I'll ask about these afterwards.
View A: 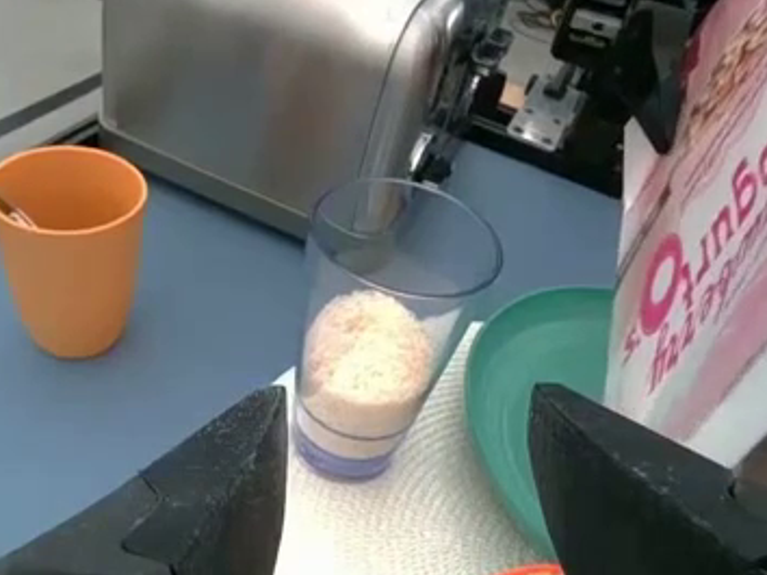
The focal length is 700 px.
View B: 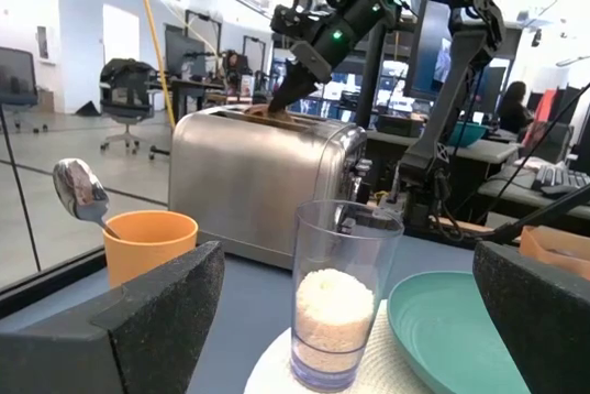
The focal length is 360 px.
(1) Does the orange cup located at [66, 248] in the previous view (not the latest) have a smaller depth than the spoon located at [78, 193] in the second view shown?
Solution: no
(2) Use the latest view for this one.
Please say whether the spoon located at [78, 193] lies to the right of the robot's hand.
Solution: no
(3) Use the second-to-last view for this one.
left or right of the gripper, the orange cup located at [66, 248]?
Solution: left
